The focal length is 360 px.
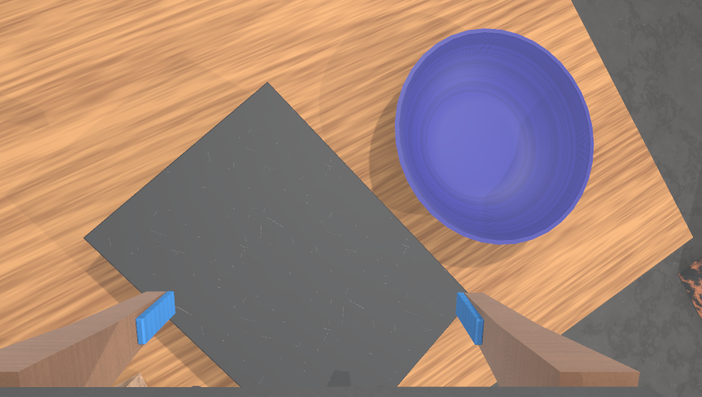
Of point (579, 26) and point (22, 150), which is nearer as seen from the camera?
point (22, 150)

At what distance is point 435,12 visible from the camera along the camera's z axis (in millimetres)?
293

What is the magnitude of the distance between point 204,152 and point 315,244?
0.09 metres

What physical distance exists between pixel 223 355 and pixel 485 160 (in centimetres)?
23.1

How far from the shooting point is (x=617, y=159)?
12.43 inches

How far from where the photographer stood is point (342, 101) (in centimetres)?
27.2

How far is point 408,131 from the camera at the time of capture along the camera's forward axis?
0.860ft

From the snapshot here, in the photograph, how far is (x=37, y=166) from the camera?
0.756ft

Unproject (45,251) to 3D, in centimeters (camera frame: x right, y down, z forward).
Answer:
(-19.4, 3.4, 22.8)

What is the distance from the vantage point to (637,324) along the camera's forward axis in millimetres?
1202

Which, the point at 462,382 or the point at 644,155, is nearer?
the point at 462,382

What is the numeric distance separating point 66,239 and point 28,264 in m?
0.03

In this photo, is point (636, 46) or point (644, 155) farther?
point (636, 46)

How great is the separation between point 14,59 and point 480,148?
0.33m

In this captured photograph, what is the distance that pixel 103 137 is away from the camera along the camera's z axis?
0.24 meters

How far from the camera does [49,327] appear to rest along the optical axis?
22.5 cm

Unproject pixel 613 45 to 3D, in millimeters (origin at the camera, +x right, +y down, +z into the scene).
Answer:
(928, -544, 1269)
